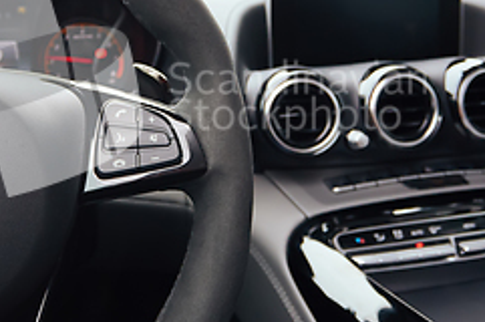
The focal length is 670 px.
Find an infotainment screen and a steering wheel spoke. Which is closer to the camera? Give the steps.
Infotainment screen: at (365, 13), depth ≈ 66.1 cm
Steering wheel spoke: at (137, 147), depth ≈ 34.9 cm
Compare the depths: 34.9 < 66.1
Answer: steering wheel spoke
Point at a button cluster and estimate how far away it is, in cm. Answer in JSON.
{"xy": [457, 236], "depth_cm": 57.6}
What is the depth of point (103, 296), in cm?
55.6
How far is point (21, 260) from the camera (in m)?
0.329
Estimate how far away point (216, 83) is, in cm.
34.9
